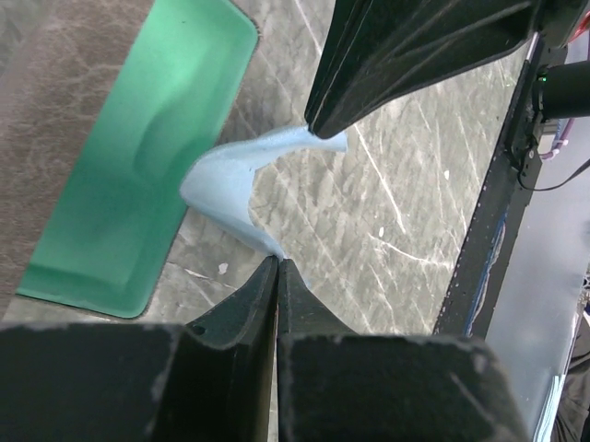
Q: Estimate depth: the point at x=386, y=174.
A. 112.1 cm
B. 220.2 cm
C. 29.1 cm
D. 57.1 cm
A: C.
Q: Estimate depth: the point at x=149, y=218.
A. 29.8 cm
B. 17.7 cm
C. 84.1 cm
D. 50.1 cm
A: B.
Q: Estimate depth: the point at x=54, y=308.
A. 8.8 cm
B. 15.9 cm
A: B.
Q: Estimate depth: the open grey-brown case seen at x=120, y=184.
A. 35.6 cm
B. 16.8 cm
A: B.
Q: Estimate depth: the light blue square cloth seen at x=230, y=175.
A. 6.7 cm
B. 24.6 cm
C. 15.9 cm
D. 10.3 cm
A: C.
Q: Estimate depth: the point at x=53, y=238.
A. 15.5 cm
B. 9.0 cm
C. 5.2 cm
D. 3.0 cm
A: A.
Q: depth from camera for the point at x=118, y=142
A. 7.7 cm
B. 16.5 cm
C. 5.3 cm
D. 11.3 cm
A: B.
